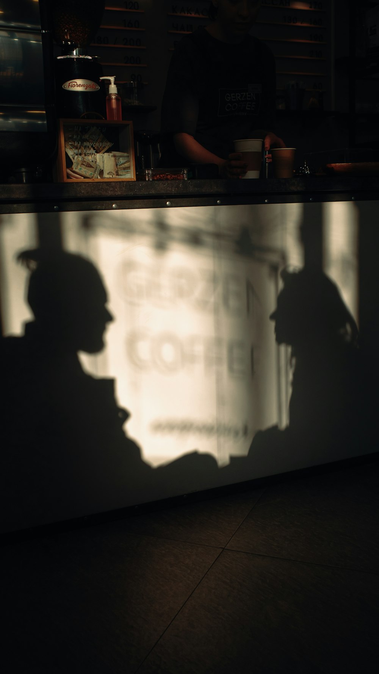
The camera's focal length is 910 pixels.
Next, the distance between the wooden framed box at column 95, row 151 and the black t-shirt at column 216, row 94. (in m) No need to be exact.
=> about 1.0m
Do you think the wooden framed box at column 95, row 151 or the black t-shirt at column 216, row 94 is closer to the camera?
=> the wooden framed box
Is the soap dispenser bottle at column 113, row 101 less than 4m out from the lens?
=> yes
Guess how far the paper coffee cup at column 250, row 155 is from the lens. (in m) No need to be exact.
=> about 2.6m
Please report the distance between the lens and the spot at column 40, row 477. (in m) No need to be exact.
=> about 2.5m
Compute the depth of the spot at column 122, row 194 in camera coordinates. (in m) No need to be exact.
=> about 2.5m
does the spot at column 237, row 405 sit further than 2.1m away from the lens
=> yes
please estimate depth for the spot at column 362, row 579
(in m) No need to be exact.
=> about 2.3m
